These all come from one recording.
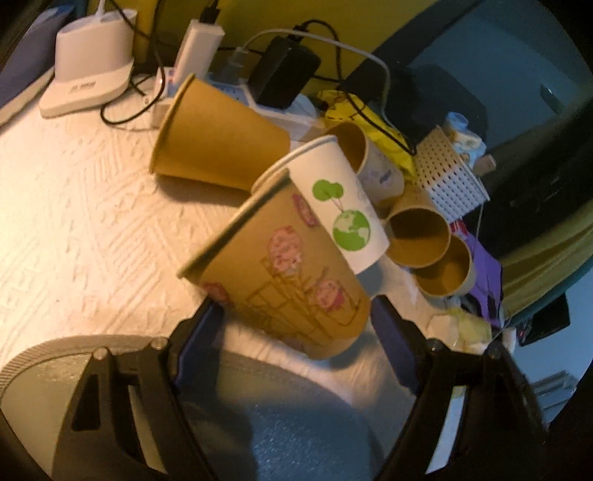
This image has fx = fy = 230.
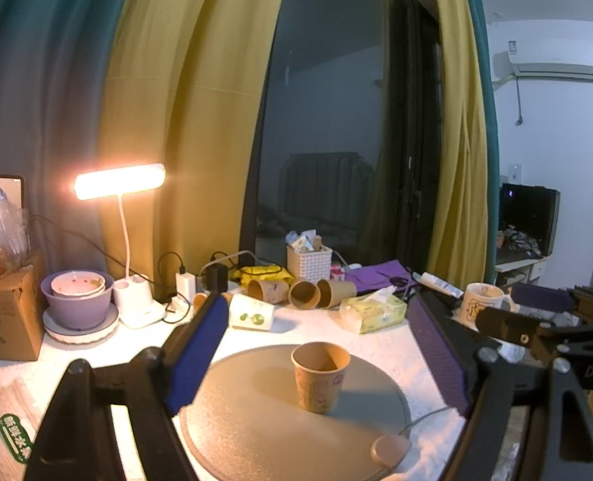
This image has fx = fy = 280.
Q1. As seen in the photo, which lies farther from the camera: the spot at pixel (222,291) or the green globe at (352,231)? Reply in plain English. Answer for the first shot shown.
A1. It's the green globe at (352,231).

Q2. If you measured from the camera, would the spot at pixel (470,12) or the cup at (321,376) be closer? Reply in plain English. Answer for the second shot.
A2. It's the cup at (321,376).

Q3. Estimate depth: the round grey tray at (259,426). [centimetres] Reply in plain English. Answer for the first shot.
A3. I'd estimate 9 cm.

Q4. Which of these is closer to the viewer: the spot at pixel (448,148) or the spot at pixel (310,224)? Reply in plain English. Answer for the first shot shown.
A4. Going with the spot at pixel (310,224).

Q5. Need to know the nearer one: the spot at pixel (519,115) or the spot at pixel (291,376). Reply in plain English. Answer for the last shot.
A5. The nearer one is the spot at pixel (291,376).

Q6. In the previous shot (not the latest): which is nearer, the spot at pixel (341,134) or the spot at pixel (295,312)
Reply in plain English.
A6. The spot at pixel (295,312), it seems.

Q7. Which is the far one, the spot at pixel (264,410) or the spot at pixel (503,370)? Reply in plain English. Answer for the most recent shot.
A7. The spot at pixel (264,410) is further away.

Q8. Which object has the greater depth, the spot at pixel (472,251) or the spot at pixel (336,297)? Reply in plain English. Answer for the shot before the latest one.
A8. The spot at pixel (472,251) sits farther back.

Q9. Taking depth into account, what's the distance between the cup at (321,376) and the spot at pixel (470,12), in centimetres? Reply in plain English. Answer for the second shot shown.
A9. That's roughly 183 cm.

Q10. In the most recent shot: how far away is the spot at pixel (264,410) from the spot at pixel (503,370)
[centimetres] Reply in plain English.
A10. About 34 cm.

